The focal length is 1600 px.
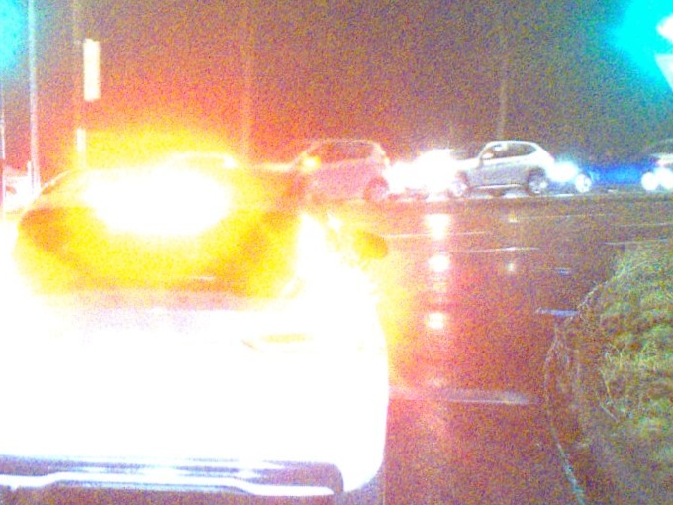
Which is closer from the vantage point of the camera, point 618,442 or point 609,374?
point 618,442

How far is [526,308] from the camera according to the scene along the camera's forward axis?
15936mm

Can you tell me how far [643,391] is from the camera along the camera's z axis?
9.68 meters

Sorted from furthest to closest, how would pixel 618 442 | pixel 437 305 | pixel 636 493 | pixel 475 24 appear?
1. pixel 475 24
2. pixel 437 305
3. pixel 618 442
4. pixel 636 493

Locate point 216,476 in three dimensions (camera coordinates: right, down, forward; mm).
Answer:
(-442, 784, 5905)

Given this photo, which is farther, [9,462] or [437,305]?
[437,305]

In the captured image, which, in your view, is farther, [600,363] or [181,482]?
[600,363]

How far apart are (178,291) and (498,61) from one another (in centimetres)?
5177

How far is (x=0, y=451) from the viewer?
5.98 meters

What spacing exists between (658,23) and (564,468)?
1062 centimetres

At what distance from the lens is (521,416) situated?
971 centimetres

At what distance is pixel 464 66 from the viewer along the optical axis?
194ft

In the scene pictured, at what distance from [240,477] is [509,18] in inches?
2115

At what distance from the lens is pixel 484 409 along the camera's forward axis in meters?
10.0

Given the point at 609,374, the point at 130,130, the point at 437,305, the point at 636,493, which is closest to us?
the point at 636,493

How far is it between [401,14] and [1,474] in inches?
2371

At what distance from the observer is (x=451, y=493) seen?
7.70m

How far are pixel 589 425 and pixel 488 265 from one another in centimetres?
1077

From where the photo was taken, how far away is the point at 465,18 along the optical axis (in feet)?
191

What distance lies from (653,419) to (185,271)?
3.35 metres

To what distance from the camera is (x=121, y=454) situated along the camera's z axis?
5878mm

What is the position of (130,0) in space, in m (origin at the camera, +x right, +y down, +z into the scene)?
(-8.26, -9.66, 63.64)

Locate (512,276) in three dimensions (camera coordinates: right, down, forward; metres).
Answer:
(1.99, 0.25, 18.82)
